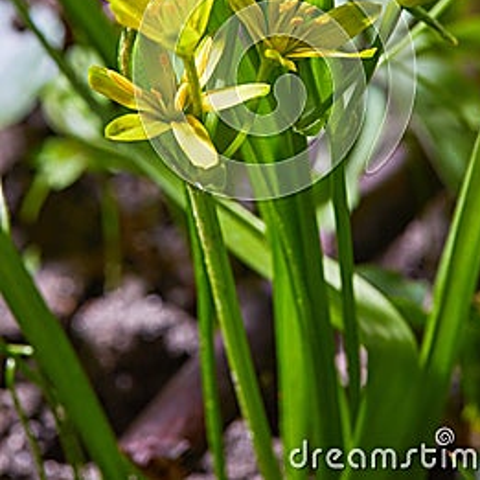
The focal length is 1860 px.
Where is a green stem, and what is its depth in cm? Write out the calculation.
Location: (346, 284)
Endpoints: (339, 164), (354, 423)
Apparent span = √((354 - 339)² + (423 - 164)²) = 259 px
True span ≈ 4.5 cm
Distance = focal length × true span / apparent span = 1860 × 4.5 / 259 = 32.3 cm
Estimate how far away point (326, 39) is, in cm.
28.5
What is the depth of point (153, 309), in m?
0.49
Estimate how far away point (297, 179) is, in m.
0.32
